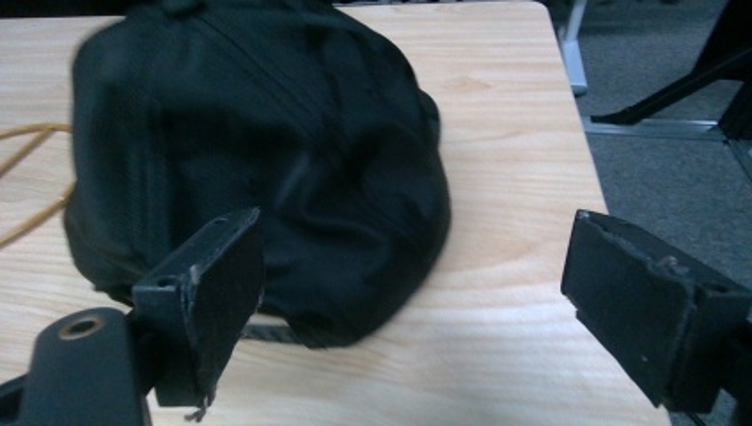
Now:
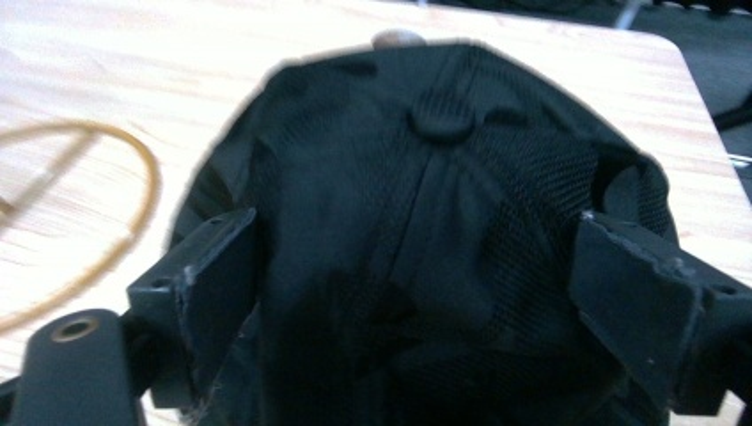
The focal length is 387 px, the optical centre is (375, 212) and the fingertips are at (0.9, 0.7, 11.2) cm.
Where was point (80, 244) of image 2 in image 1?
[32, 203]
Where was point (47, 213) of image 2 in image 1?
[8, 187]
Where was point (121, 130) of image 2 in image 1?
[68, 126]
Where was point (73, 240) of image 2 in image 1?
[26, 202]
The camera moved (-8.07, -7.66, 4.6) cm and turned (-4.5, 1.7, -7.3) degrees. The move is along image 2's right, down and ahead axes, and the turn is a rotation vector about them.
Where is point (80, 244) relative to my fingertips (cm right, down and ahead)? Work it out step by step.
In image 1: (32, 203)
Lens distortion: small
Corrected for the turn = (32, 203) rotated by (4.5, -1.7, 7.3) degrees = (14, 126)
Parallax in y = 126 − 244 = -118 px
Pixels from centre = 126 − 212 = -86 px
Depth = (focal length × move down − pixels from centre × move ahead) / parallax = (387 × (-7.66) − (-86) × 4.6) / (-118) = (-2964.42 − (-395.6)) / (-118) = -2568.82 / (-118) = 21.8 cm
Right of the camera ≈ -16.8 cm
Down from the camera ≈ 1.8 cm
From the fingertips = (right, down, depth) − fingertips = (-16.8, 1.8, 21.8) − (0.9, 0.7, 11.2) = (-17.7, 1.1, 10.6) cm
Would closing now pinch that exact spot? no
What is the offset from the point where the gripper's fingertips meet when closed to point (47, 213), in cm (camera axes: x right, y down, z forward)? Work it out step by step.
In image 1: (8, 187)
Lens distortion: small
Corrected for the turn = (8, 187) rotated by (4.5, -1.7, 7.3) degrees = (-11, 106)
Parallax in y = 106 − 213 = -107 px
Pixels from centre = 106 − 212 = -106 px
Depth = (focal length × move down − pixels from centre × move ahead) / parallax = (387 × (-7.66) − (-106) × 4.6) / (-107) = (-2964.42 − (-487.6)) / (-107) = -2476.82 / (-107) = 23.1 cm
Right of the camera ≈ -19.8 cm
Down from the camera ≈ 0.1 cm
From the fingertips = (right, down, depth) − fingertips = (-19.8, 0.1, 23.1) − (0.9, 0.7, 11.2) = (-20.7, -0.6, 11.9) cm
Would closing now pinch that exact spot? no
